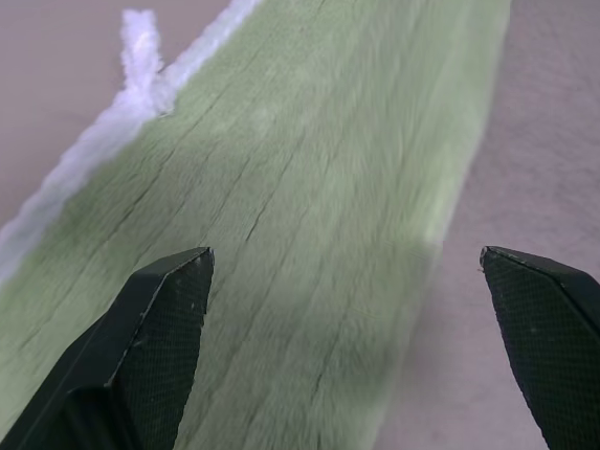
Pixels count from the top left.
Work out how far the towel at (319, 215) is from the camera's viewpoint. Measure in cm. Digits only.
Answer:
13.9
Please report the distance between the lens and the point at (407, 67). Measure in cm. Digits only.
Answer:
18.4
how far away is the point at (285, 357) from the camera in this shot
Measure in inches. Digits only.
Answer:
4.5
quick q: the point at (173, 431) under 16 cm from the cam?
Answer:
Yes
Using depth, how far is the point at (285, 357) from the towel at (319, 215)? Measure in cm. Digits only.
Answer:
4.8
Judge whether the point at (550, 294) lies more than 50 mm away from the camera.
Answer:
Yes
